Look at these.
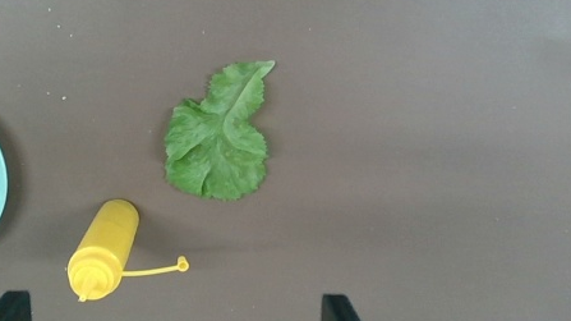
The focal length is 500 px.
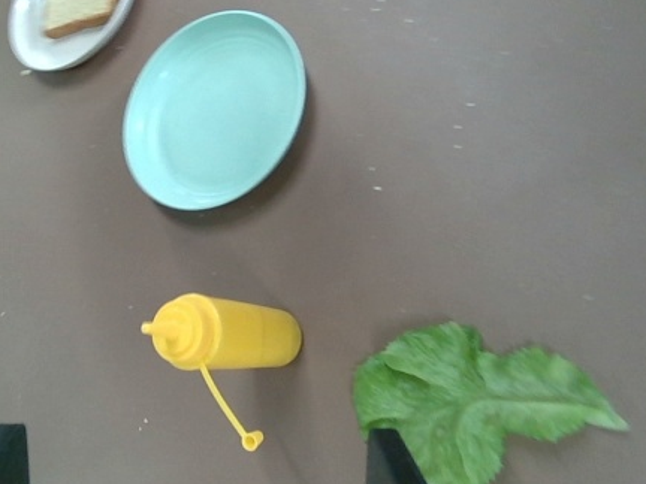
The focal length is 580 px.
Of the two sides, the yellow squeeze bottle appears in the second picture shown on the left.
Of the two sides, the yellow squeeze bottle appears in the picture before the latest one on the left.
